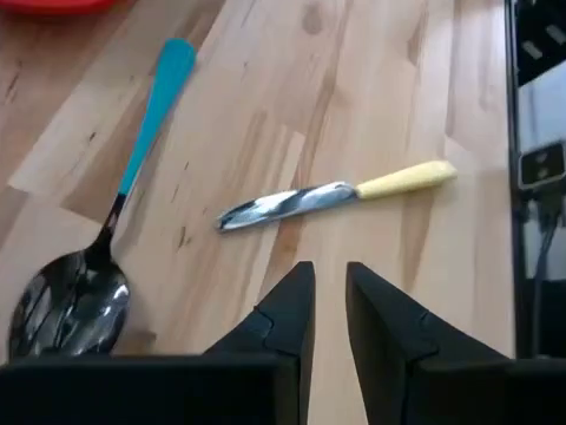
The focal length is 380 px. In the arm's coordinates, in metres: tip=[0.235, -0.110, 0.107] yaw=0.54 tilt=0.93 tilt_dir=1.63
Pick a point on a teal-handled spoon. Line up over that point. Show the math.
Teal-handled spoon: pixel (96, 260)
Where the gripper would land: (208, 332)
Error right in the image ≈ -0.059 m
Error up in the image ≈ 0.025 m
Image right, in the arm's axes = (cos(yaw), sin(yaw)) = (cos(0.54), sin(0.54)) = (0.858, 0.514)
Image up, in the arm's axes = (-sin(yaw), cos(yaw)) = (-0.514, 0.858)
Move = error right × image right + error up × image up = -0.059 × (0.858, 0.514) + 0.025 × (-0.514, 0.858) = (-0.063, -0.009) m
Goal = tip + move = (0.235, -0.110) + (-0.063, -0.009) = (0.172, -0.119) m
Length of the move = √((-0.063)² + (-0.009)²) = 0.064 m
Already lined up (within 0.02 m)? 0.064 ≥ 0.02, so no
